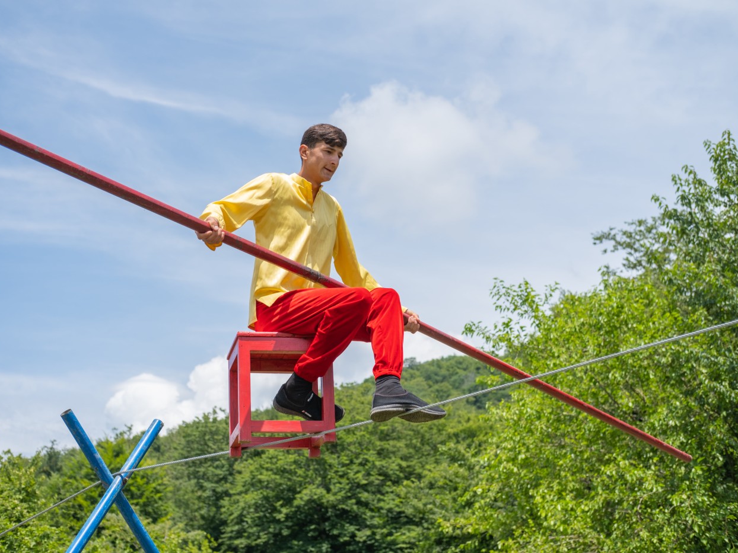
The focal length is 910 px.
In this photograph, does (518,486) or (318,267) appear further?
(518,486)

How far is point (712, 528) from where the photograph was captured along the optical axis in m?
14.1

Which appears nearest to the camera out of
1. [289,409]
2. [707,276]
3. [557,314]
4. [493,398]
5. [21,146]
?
[21,146]

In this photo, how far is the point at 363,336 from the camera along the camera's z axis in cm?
488

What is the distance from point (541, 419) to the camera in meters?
18.3

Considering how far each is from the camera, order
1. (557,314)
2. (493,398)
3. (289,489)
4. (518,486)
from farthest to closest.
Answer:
(493,398) > (289,489) > (557,314) > (518,486)

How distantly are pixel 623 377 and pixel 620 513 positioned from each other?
264 centimetres

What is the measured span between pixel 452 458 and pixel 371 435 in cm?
394

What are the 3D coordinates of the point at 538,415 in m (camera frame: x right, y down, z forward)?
(3.41, 2.81, 18.47)

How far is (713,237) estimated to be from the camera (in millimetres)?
16670

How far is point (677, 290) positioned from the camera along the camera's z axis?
655 inches

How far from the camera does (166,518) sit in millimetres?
35123

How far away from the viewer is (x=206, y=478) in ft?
136

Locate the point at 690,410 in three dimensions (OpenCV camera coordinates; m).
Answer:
(5.43, 2.27, 15.54)

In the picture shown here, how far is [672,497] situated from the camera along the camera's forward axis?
46.5 ft

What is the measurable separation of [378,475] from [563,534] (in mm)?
20365

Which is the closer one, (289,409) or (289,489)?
(289,409)

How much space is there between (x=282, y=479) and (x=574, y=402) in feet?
106

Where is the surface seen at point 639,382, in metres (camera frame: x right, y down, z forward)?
(5.14, 2.02, 17.48)

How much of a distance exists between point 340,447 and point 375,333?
33.4 meters

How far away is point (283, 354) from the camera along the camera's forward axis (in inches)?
196

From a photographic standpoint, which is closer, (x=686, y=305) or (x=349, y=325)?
(x=349, y=325)

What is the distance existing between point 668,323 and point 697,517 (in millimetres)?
4440
